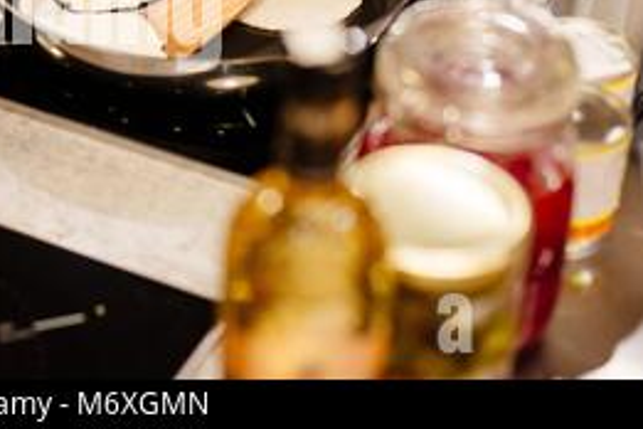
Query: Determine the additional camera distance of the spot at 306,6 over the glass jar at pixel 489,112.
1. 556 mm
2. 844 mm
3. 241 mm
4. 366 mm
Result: 4.
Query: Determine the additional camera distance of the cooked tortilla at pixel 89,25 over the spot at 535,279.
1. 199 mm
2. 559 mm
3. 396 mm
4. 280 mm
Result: 4.
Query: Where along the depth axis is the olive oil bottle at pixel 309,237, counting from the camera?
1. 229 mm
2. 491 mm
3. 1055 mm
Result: 3.
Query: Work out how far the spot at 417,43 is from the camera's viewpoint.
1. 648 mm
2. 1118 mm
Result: 2.
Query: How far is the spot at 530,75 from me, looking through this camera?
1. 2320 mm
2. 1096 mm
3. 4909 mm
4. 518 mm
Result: 2.
